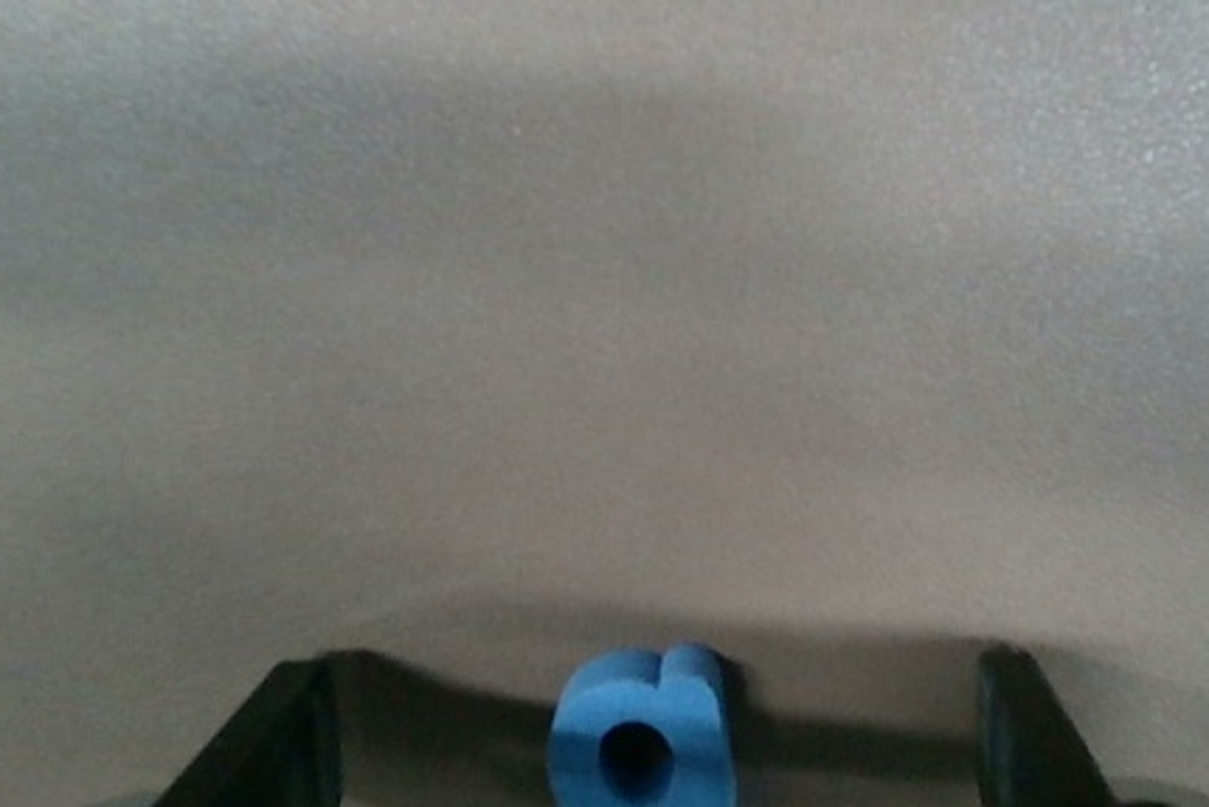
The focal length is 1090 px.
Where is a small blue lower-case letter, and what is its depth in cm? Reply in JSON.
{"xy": [642, 746], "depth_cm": 14.9}
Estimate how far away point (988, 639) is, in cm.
14.6
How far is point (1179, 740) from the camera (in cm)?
14.8
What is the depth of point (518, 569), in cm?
14.7
